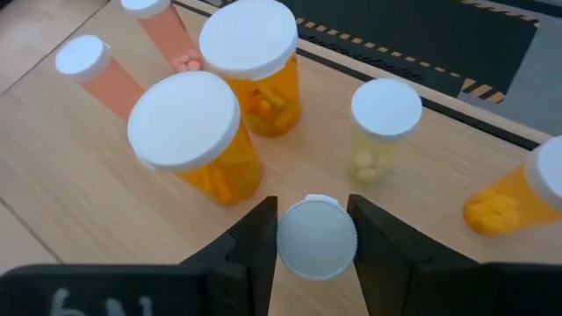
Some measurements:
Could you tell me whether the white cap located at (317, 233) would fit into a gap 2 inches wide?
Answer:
yes
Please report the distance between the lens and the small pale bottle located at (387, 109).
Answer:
approximately 4.2 inches
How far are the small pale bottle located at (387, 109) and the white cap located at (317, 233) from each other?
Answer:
approximately 2.1 inches
